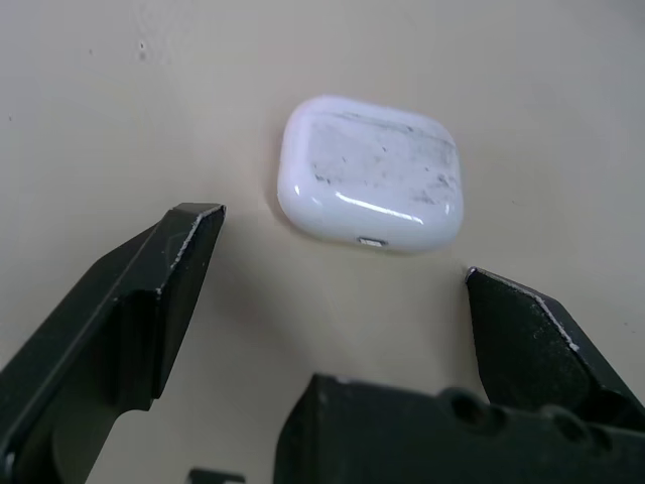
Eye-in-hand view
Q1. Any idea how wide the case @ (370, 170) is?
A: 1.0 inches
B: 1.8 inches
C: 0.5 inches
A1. B

